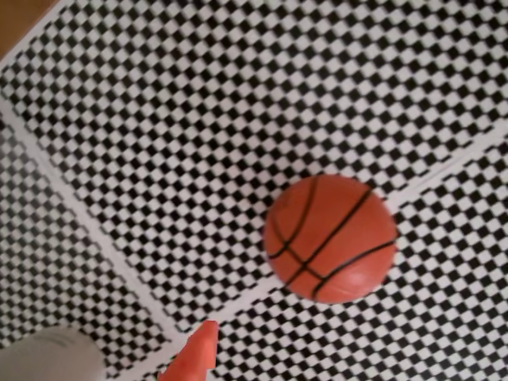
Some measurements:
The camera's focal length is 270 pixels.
I need the width of the basketball. Round it. Answer: about 2 inches
Estimate the distance from the camera to the basketball. Round it. Answer: about 5 inches
